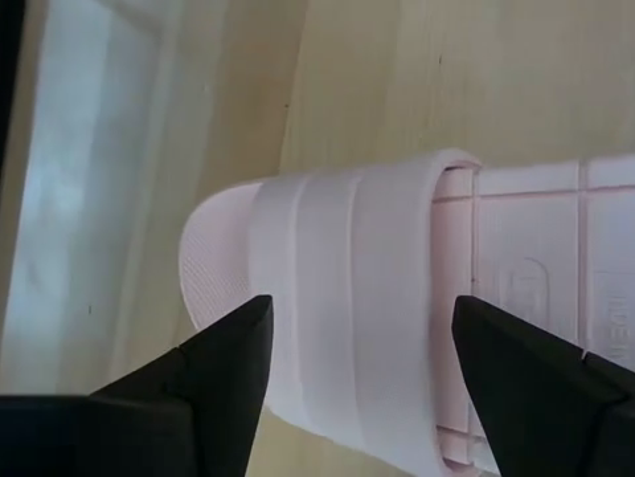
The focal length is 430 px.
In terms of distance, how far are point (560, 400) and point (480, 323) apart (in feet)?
0.09

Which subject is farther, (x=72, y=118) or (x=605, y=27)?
(x=72, y=118)

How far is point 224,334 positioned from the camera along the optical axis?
0.264 ft

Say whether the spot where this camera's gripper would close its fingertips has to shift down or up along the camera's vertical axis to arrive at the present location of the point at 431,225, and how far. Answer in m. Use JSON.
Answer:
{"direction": "up", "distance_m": 0.024}

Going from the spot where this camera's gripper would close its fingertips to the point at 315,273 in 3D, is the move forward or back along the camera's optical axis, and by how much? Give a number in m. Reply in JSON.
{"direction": "forward", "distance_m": 0.021}

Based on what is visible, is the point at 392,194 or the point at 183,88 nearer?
the point at 392,194

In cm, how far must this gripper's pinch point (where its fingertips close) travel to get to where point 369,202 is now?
3.3

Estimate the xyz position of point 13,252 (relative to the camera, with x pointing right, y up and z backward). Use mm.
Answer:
(-211, -10, -295)

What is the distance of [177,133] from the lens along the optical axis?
23.6 centimetres

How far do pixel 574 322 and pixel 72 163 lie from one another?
287mm

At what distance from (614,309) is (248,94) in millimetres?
182

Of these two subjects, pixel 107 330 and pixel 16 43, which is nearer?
pixel 107 330

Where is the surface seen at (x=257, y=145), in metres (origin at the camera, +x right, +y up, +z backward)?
(-0.030, 0.046, -0.213)

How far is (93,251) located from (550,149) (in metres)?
0.25

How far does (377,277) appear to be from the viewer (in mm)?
116

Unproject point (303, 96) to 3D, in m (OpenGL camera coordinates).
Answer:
(-0.007, 0.067, -0.203)

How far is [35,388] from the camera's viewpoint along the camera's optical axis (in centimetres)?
27.6

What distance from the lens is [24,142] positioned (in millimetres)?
298

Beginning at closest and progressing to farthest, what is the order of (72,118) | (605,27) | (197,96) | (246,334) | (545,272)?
1. (246,334)
2. (545,272)
3. (605,27)
4. (197,96)
5. (72,118)

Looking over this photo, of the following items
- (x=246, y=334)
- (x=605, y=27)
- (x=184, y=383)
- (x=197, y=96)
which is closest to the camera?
(x=184, y=383)

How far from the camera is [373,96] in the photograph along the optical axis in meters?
0.19

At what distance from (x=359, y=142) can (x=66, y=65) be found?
22.0 centimetres

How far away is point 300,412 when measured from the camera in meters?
0.14

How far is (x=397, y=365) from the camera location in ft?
0.37

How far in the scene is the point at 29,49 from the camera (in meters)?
0.30

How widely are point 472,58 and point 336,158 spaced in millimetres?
68

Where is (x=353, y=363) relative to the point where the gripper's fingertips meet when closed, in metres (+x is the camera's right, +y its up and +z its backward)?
(0.001, -0.015, -0.012)
